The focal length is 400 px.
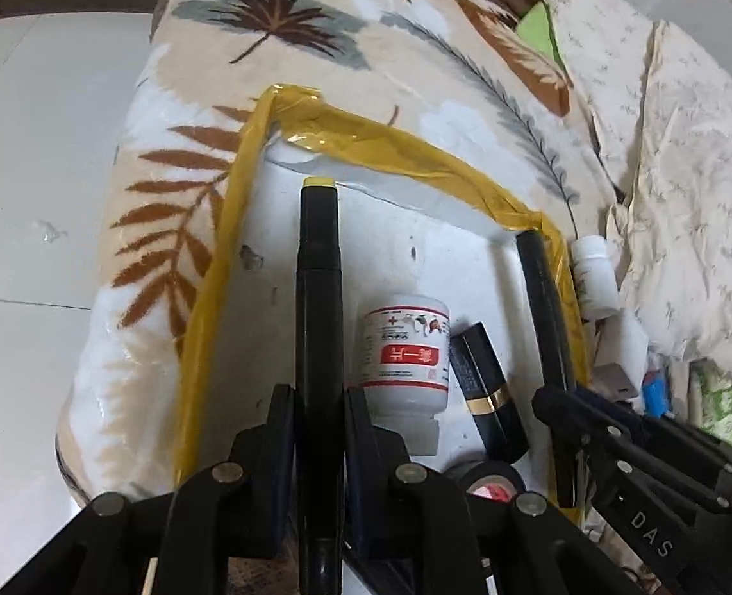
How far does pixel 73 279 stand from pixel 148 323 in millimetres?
477

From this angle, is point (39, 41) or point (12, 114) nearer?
point (12, 114)

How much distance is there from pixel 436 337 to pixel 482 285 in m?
0.080

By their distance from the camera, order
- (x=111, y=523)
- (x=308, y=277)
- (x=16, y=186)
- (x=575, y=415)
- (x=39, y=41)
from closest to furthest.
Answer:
(x=111, y=523)
(x=308, y=277)
(x=575, y=415)
(x=16, y=186)
(x=39, y=41)

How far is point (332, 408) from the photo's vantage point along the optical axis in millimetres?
116

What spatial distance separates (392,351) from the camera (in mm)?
143

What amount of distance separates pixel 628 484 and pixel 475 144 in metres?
0.233

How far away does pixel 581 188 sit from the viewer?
321 millimetres

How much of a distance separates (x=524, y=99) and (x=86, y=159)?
67.4cm

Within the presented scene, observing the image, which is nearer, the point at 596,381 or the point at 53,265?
the point at 596,381

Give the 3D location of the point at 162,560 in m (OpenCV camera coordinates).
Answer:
(-0.033, 0.046, 0.050)

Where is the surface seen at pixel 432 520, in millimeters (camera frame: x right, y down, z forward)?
(14, 42, 67)

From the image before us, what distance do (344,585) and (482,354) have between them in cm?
12.1

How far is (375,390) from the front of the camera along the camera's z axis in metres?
0.141

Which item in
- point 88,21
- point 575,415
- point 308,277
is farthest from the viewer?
point 88,21

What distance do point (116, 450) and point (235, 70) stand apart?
0.208 meters

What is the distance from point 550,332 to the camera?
7.16 inches

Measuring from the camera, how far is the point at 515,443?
6.94 inches

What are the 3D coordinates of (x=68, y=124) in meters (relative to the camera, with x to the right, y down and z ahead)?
(-0.545, -0.328, 0.531)

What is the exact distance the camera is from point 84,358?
0.448ft

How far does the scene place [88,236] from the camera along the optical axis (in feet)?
1.632

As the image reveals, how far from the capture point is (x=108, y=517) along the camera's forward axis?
5.9cm

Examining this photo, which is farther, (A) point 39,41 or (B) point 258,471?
(A) point 39,41
